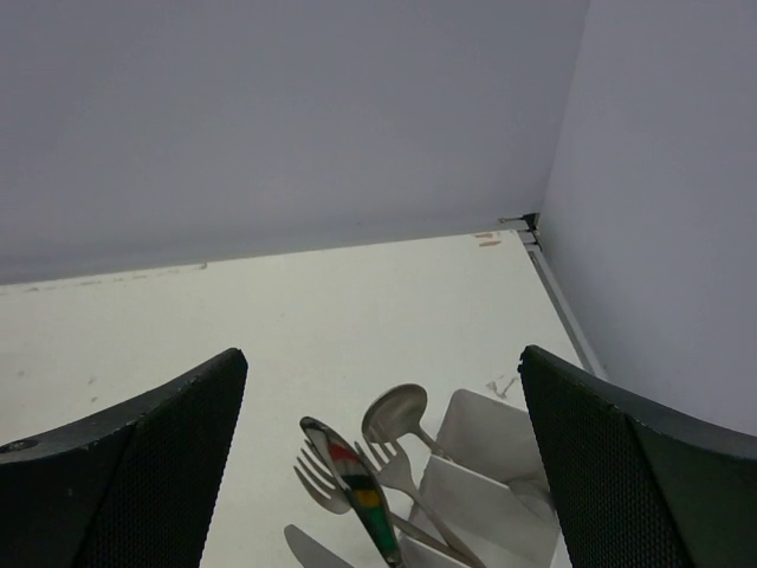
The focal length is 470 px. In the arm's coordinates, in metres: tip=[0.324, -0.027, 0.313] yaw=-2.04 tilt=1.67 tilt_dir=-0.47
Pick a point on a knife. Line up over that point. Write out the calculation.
Knife: at (309, 550)
Spot straight below the gripper: (404, 553)
Gap right in the picture ≈ -0.057 m
Gap up in the picture ≈ -0.005 m
Picture right, in the arm's axes = (cos(yaw), sin(yaw)) = (cos(-2.04), sin(-2.04)) = (-0.452, -0.892)
Picture up, in the arm's axes = (-sin(yaw), cos(yaw)) = (0.892, -0.452)
Move = gap right × picture right + gap up × picture up = -0.057 × (-0.452, -0.892) + (-0.005) × (0.892, -0.452) = (0.021, 0.053) m
New position = tip + move = (0.324, -0.027) + (0.021, 0.053) = (0.345, 0.026) m
Distance to move = √(0.021² + 0.053²) = 0.057 m
Already lined up (within 0.02 m)? 0.057 ≥ 0.02, so no
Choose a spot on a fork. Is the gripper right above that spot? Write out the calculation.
Fork: at (393, 470)
Spot straight below the gripper: (404, 553)
Gap right in the picture ≈ -0.006 m
Gap up in the picture ≈ 0.041 m
Picture right, in the arm's axes = (cos(yaw), sin(yaw)) = (cos(-2.04), sin(-2.04)) = (-0.452, -0.892)
Picture up, in the arm's axes = (-sin(yaw), cos(yaw)) = (0.892, -0.452)
Move = gap right × picture right + gap up × picture up = -0.006 × (-0.452, -0.892) + 0.041 × (0.892, -0.452) = (0.039, -0.013) m
New position = tip + move = (0.324, -0.027) + (0.039, -0.013) = (0.363, -0.040) m
Distance to move = √(0.039² + (-0.013)²) = 0.041 m
Lined up (within 0.02 m)? 0.041 ≥ 0.02, so no
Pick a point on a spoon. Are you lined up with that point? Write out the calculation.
Spoon: at (393, 417)
Spot straight below the gripper: (404, 553)
Gap right in the picture ≈ -0.004 m
Gap up in the picture ≈ 0.061 m
Picture right, in the arm's axes = (cos(yaw), sin(yaw)) = (cos(-2.04), sin(-2.04)) = (-0.452, -0.892)
Picture up, in the arm's axes = (-sin(yaw), cos(yaw)) = (0.892, -0.452)
Move = gap right × picture right + gap up × picture up = -0.004 × (-0.452, -0.892) + 0.061 × (0.892, -0.452) = (0.056, -0.024) m
New position = tip + move = (0.324, -0.027) + (0.056, -0.024) = (0.380, -0.051) m
Distance to move = √(0.056² + (-0.024)²) = 0.061 m
Lined up (within 0.02 m)? 0.061 ≥ 0.02, so no
